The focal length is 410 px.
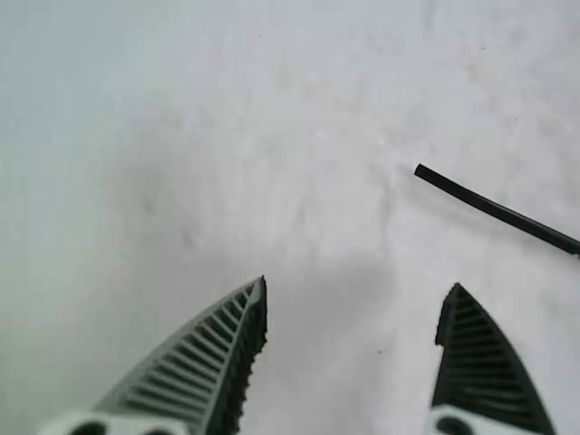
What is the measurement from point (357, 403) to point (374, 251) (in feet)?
0.167

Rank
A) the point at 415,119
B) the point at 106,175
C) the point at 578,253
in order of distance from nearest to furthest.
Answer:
the point at 578,253 → the point at 415,119 → the point at 106,175

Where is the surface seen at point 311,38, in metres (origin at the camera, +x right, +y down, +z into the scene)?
(0.012, -0.068, 0.162)

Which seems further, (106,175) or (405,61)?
(106,175)

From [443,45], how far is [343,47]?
3.6cm

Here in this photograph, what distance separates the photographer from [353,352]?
140mm

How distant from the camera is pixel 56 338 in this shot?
16.8cm

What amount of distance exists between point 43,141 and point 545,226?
0.203 meters

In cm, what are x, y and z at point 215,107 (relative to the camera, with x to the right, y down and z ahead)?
(-2.7, -4.3, 16.8)

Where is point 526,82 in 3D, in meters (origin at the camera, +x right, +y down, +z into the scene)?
(0.084, -0.044, 0.140)

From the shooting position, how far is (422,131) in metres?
0.146

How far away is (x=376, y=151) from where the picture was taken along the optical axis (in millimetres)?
149

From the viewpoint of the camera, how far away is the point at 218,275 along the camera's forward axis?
0.156 metres

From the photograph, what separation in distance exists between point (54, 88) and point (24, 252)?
0.248 ft

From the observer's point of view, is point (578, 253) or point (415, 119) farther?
point (415, 119)

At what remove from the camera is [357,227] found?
0.147 m

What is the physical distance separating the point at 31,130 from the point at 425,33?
174mm

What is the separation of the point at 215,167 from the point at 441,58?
0.093 m

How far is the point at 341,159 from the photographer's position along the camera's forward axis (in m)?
0.152

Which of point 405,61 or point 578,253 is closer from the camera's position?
point 578,253

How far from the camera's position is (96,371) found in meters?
0.161

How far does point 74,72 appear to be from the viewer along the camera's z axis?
18.9cm

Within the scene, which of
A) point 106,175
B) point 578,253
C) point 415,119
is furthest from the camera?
point 106,175
